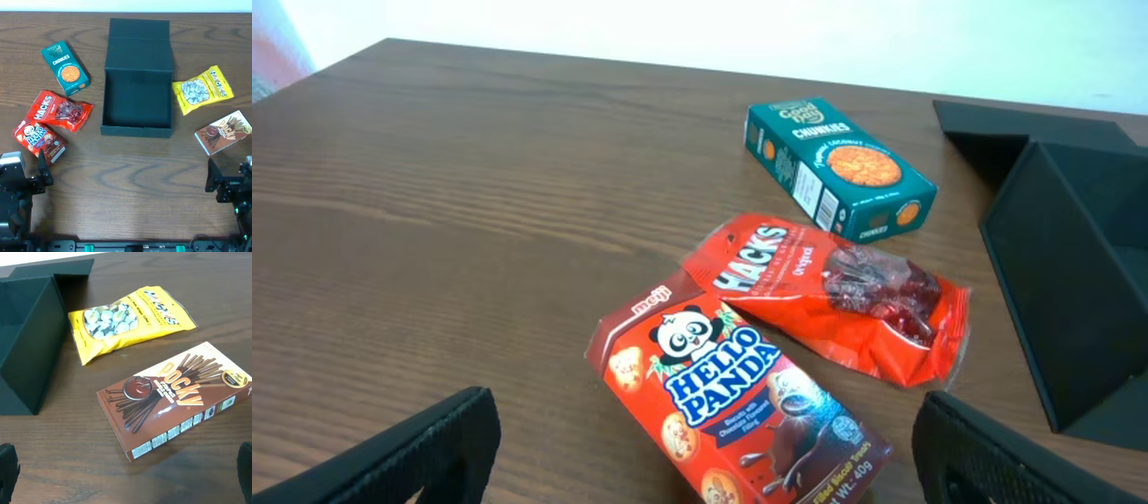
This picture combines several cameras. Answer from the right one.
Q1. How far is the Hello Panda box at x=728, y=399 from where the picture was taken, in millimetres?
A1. around 205mm

